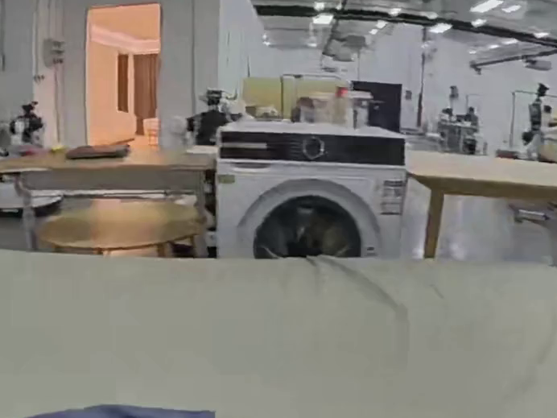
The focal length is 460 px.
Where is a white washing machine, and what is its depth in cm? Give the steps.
Position in the image: (299, 190)
Endpoints: (217, 188), (403, 192)
Size in the image = √((403 − 217)² + (192 − 188)²) = 186 px
Real size ≈ 57.4 cm
Distance = focal length × real size ÷ size in the image = 460 × 57.4 ÷ 186 = 142.0 cm
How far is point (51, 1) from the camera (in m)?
5.04
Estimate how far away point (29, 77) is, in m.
5.01
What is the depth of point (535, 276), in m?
0.98
